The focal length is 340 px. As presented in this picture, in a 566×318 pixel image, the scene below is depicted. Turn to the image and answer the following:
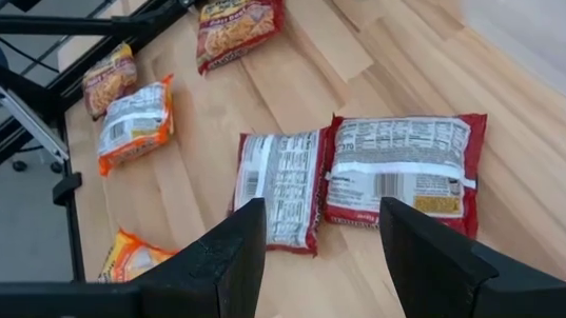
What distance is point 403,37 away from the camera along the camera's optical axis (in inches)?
15.44

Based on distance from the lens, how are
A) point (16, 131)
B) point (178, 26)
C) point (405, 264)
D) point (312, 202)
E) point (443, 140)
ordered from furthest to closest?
point (16, 131)
point (178, 26)
point (312, 202)
point (443, 140)
point (405, 264)

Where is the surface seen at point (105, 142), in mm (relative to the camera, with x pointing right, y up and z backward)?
(-249, 23, -487)

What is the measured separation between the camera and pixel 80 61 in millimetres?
636

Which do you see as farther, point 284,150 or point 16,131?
point 16,131

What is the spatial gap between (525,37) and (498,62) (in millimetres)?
36

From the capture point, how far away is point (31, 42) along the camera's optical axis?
0.644m

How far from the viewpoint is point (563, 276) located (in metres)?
0.258

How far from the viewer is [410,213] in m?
0.091

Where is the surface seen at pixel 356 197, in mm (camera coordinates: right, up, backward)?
(72, -37, -329)

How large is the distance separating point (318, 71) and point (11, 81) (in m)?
0.504

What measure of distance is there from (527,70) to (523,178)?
11.1 centimetres

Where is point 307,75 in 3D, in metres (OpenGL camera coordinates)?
(0.031, 0.106, -0.432)

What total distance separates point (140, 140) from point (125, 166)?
7.8cm

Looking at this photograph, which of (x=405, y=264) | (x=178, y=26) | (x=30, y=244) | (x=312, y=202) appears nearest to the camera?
(x=405, y=264)

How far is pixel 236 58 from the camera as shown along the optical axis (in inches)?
19.51

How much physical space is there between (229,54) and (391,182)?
297 millimetres

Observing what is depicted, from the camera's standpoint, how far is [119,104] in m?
0.506

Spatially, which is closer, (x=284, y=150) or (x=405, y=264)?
(x=405, y=264)

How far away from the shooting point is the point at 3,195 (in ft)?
7.407

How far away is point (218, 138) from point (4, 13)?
0.764 metres

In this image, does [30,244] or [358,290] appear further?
[30,244]

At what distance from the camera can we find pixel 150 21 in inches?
22.68
